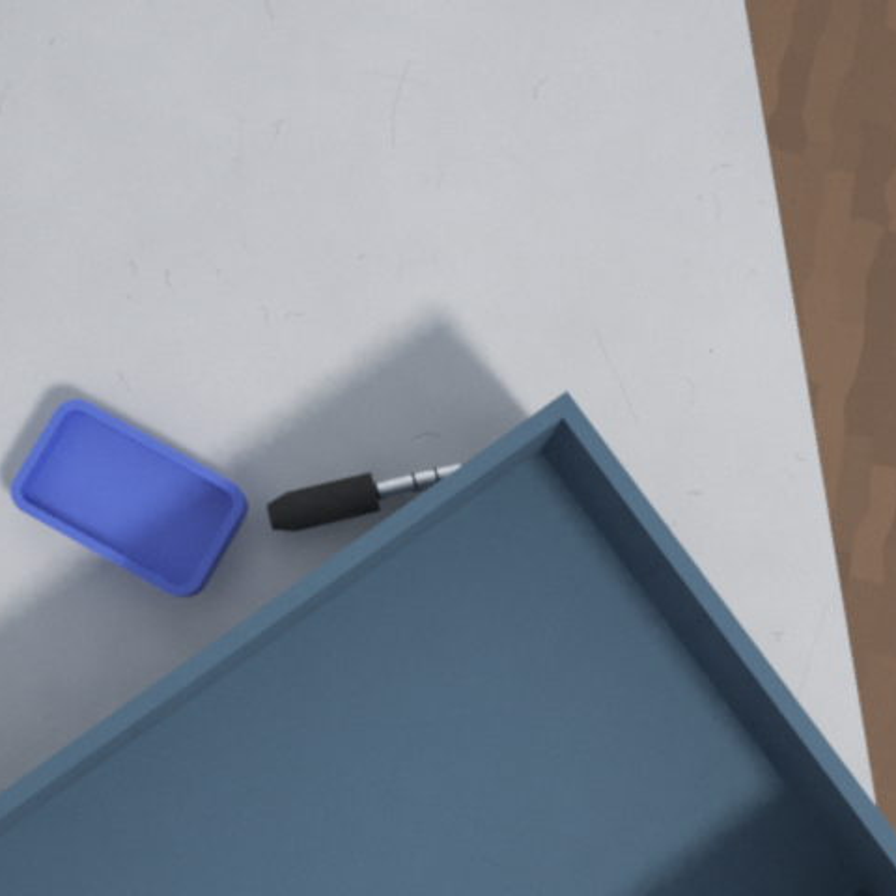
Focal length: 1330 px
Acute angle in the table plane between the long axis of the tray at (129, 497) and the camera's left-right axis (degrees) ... 29
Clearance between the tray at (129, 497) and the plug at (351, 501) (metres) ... 0.007
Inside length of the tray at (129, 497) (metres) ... 0.063
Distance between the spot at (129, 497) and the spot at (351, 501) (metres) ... 0.074
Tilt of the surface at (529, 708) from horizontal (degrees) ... 0
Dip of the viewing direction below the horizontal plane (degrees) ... 81
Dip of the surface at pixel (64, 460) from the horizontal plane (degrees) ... 1
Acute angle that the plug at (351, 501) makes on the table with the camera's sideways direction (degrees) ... 14
